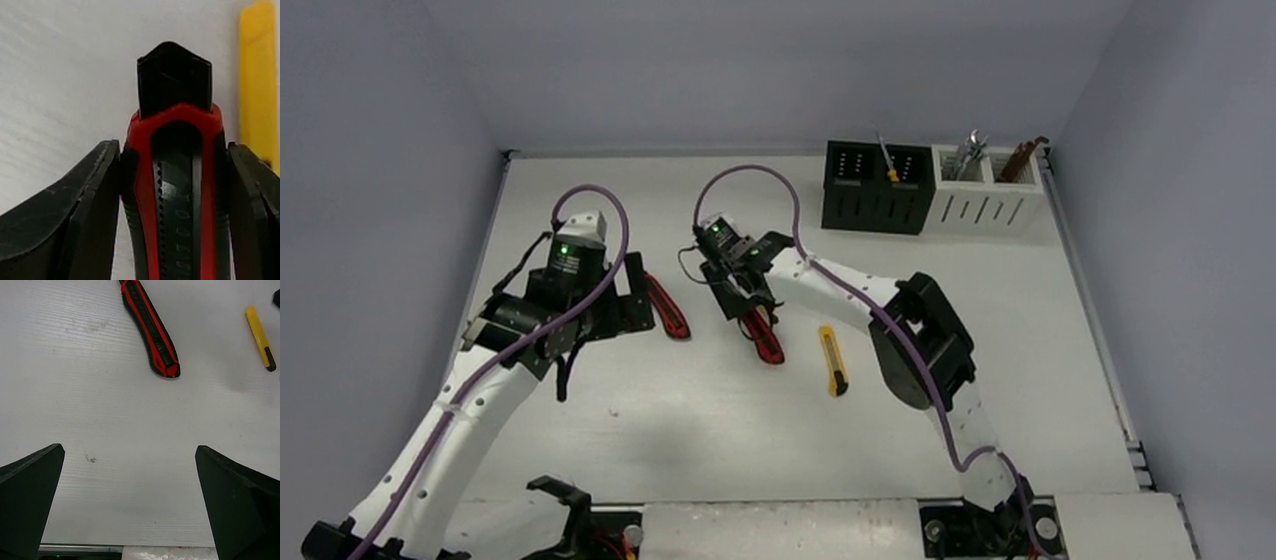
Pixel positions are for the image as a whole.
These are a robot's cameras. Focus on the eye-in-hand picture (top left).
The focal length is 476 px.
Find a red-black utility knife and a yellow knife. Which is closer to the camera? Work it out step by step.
Red-black utility knife: pixel (179, 246), depth ≈ 14.5 cm
Yellow knife: pixel (260, 83), depth ≈ 17.8 cm
Compare the depths: 14.5 < 17.8
Answer: red-black utility knife
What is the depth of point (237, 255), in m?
0.118
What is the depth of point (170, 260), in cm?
14.6
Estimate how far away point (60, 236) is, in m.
0.078
